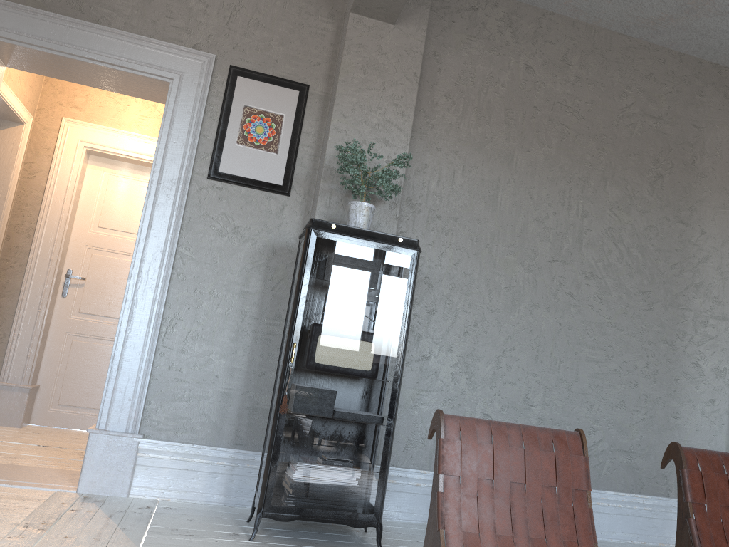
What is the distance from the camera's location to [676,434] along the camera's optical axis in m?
4.07

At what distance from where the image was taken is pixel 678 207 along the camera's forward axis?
428 cm

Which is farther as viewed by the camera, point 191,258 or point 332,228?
point 191,258

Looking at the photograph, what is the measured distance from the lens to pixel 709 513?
2.03 metres

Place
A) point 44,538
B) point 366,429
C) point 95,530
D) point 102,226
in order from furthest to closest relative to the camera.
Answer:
point 102,226 → point 366,429 → point 95,530 → point 44,538

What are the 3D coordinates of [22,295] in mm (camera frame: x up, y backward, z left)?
(-165, -4777, 2798)

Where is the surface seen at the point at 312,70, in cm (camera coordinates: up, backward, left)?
(119, -370, 47)

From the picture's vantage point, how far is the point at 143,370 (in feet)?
10.7

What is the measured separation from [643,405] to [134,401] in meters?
3.04

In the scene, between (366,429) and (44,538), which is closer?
(44,538)

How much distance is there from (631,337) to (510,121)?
5.23 feet

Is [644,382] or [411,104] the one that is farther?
[644,382]

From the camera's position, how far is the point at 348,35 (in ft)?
11.7

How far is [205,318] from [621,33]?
10.9 ft

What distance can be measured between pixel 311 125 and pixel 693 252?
267cm

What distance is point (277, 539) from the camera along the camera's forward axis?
2.82m

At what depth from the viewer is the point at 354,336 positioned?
296cm

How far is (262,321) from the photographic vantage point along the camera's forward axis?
3465 millimetres

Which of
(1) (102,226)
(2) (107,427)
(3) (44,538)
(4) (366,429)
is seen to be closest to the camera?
(3) (44,538)

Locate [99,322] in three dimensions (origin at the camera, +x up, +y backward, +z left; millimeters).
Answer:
(-392, -5066, 2349)

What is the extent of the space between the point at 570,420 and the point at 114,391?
2.62 meters

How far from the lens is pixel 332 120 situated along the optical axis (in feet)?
11.5

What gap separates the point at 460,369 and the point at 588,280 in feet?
3.42
